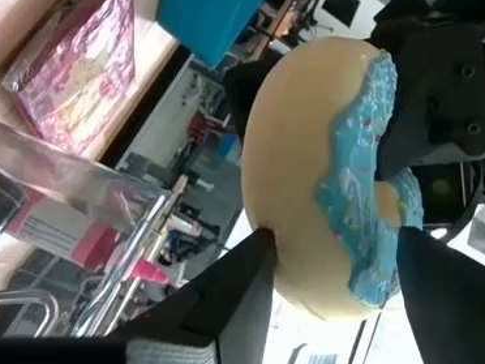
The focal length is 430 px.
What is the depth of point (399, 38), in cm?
19.3
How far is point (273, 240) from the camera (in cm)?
10.0
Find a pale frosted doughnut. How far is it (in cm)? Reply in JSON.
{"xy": [314, 198], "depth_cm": 10.6}
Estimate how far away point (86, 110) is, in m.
0.30
